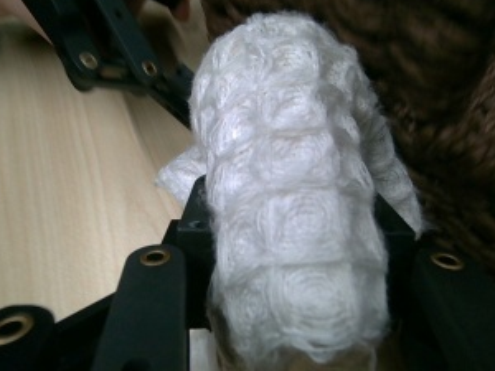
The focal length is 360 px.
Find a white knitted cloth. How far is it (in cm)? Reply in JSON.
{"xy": [294, 152], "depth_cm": 6.9}
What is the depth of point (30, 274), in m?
0.149
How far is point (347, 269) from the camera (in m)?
0.061
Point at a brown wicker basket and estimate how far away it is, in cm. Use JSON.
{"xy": [474, 45], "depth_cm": 6.0}
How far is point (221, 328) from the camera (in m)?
0.069
